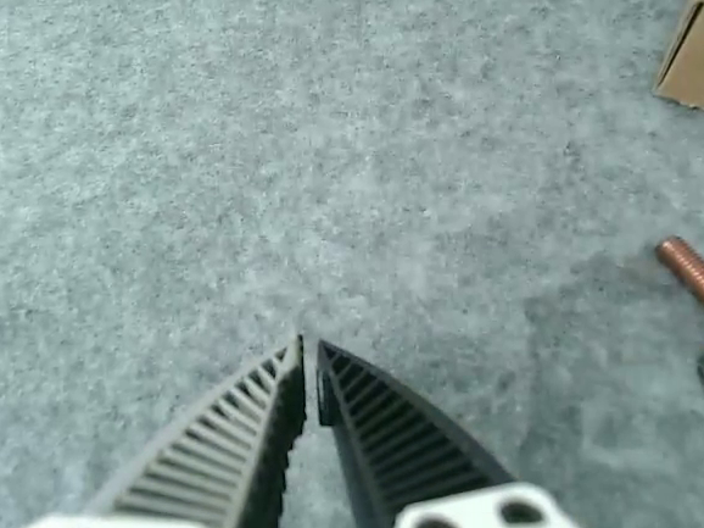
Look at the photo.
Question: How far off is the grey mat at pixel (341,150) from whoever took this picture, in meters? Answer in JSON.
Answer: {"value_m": 0.20}

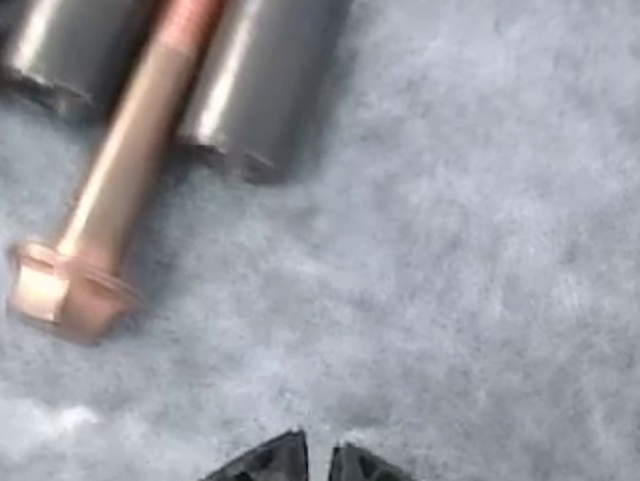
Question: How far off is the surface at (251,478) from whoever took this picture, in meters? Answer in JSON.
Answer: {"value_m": 0.12}

